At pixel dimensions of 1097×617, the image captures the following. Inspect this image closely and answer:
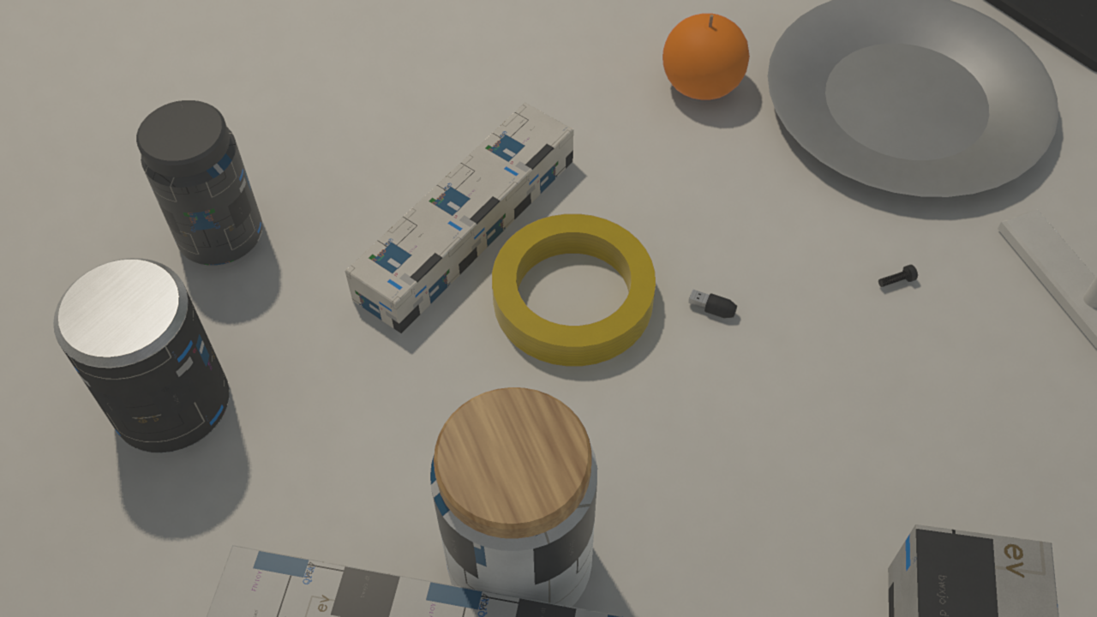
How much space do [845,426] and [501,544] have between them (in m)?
0.27

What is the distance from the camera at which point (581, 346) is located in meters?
0.73

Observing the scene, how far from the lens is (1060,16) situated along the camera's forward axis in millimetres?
920

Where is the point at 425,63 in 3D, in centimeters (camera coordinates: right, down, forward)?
(-9.7, -19.2, 91.1)

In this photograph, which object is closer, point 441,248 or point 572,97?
point 441,248

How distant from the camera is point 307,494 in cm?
70.4

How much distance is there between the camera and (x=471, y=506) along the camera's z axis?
1.801 ft

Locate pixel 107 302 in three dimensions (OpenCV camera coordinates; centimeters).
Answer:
(-24.7, -0.4, 65.0)

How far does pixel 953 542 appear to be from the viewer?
616 millimetres

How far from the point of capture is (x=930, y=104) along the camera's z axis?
0.88 m

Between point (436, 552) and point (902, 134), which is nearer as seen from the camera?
point (436, 552)

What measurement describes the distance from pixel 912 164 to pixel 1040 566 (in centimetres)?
33.5

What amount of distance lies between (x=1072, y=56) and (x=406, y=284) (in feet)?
1.83

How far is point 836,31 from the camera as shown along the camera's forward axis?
0.91 meters

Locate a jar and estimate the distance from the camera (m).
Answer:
(200, 182), 0.727 m

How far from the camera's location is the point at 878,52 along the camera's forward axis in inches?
35.82

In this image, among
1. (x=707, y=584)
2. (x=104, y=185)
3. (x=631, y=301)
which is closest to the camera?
(x=707, y=584)

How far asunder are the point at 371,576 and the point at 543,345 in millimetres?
197
